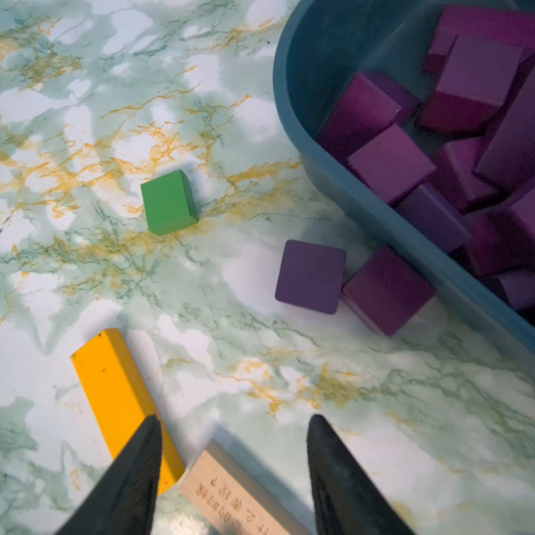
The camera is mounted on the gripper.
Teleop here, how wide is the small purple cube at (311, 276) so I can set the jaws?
Roughly 0.030 m.
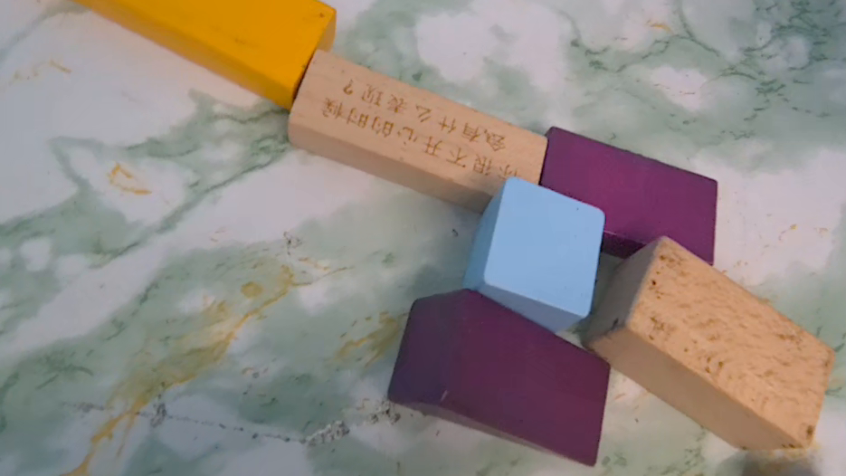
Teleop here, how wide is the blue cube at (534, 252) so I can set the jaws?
Roughly 0.034 m.
